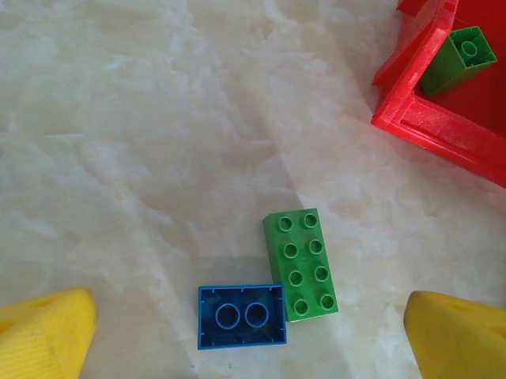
In a per-half count of items, which half's total, left or right, does the green lego at [458, 59] add to? Answer in JSON.
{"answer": "right"}
In a left-right mirrored copy of the photo, which side of the green lego at [458, 59] is the studs-up green brick at [300, 264] on, right or left? Answer in JSON.
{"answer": "right"}
Using screen coordinates where y increases downward, is the dy needed to move a cursor from the green lego at [458, 59] to the studs-up green brick at [300, 264] positive or negative? Answer in JSON.
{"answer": "positive"}
